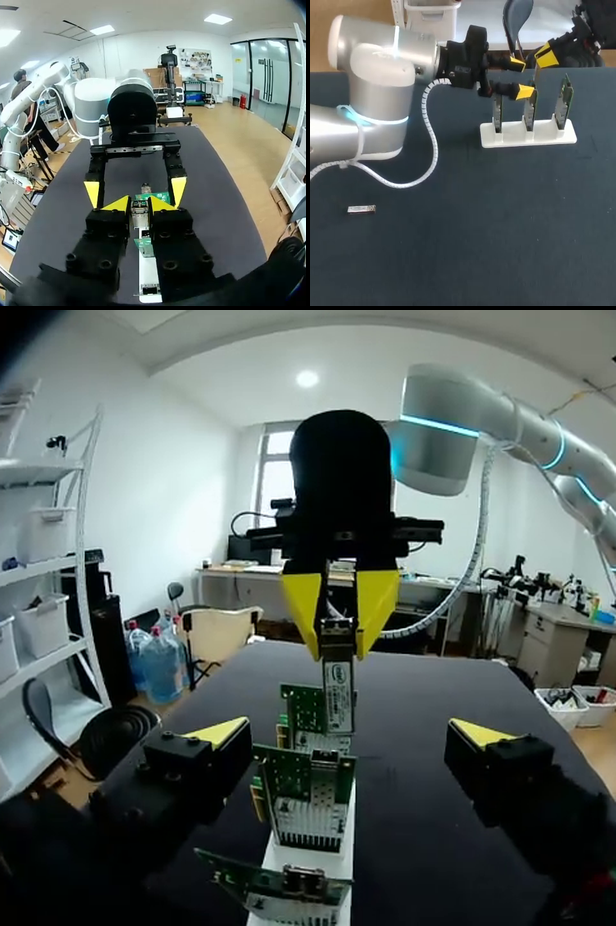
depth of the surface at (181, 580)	2.564 m
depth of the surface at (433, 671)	0.555 m
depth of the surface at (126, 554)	1.816 m
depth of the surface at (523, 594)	1.594 m
